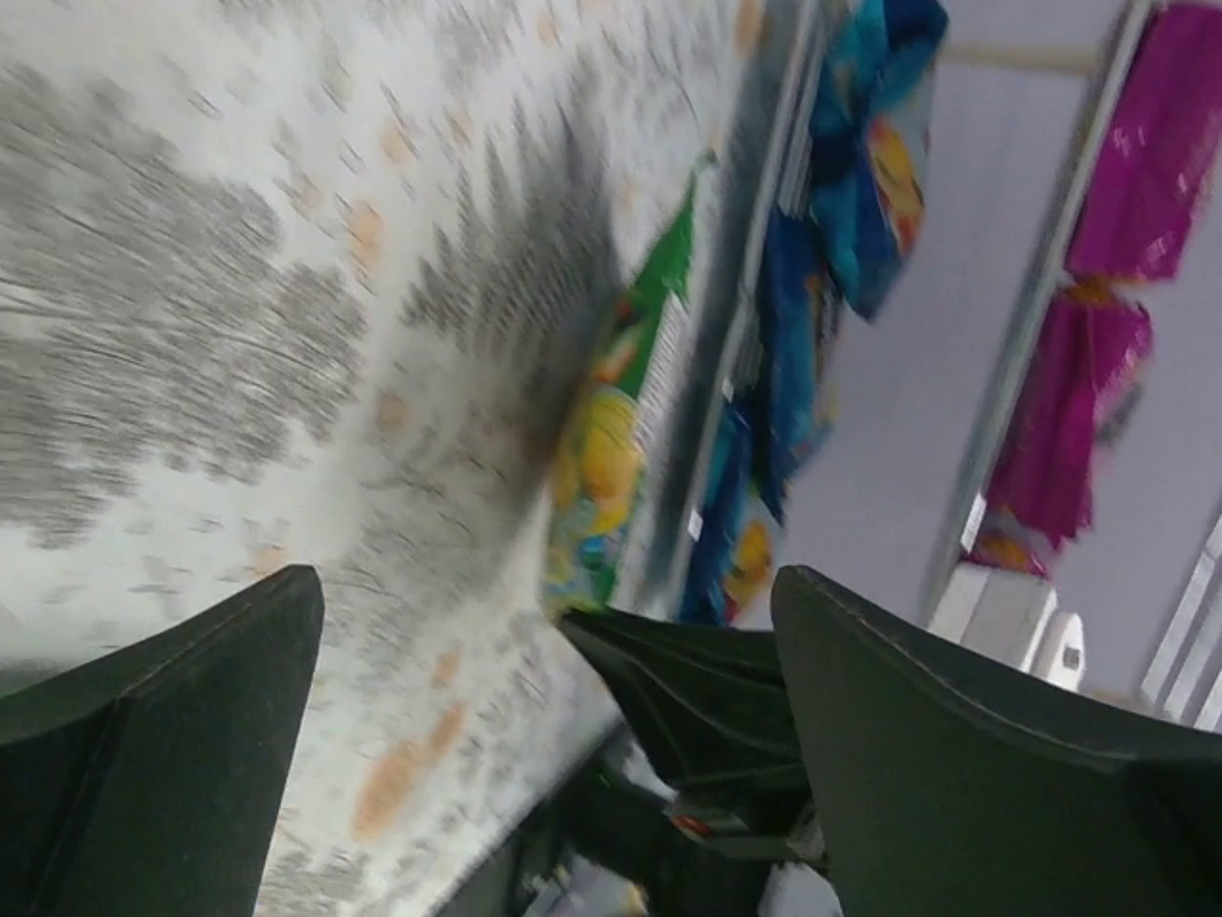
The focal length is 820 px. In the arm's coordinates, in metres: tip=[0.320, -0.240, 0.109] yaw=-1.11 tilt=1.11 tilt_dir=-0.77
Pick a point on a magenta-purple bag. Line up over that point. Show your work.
Magenta-purple bag: at (1207, 48)
Going straight down, the gripper lands at: (180, 444)
Error right in the image ≈ 0.424 m
Error up in the image ≈ 0.058 m
Image right, in the arm's axes = (cos(yaw), sin(yaw)) = (cos(-1.11), sin(-1.11)) = (0.445, -0.896)
Image up, in the arm's axes = (-sin(yaw), cos(yaw)) = (0.896, 0.445)
Move = error right * image right + error up * image up = 0.424 * (0.445, -0.896) + 0.058 * (0.896, 0.445) = (0.241, -0.354) m
Target = tip + move = (0.320, -0.240) + (0.241, -0.354) = (0.561, -0.594) m
Distance to move = sqrt(0.241^2 + (-0.354)^2) = 0.428 m
Already lined up (within 0.02 m)? 0.428 >= 0.02, so no
